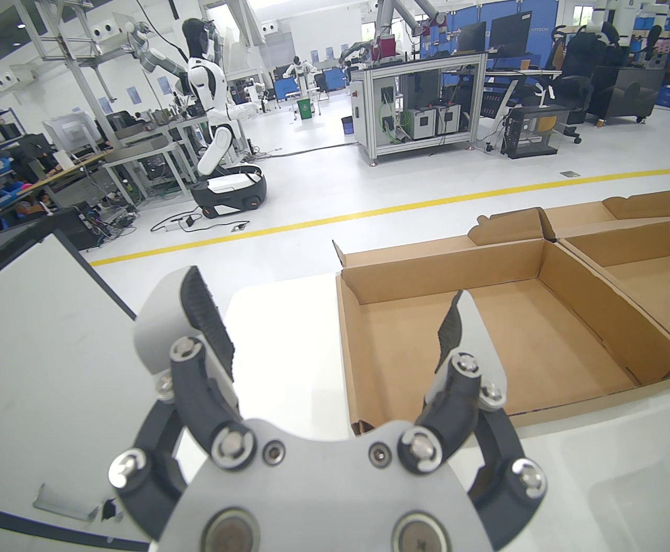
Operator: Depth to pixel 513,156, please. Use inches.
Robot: ~94.4 in
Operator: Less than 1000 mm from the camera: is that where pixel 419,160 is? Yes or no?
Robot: no
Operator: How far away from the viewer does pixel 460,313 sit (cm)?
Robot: ~10.2 cm
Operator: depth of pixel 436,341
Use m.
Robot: ~0.334 m
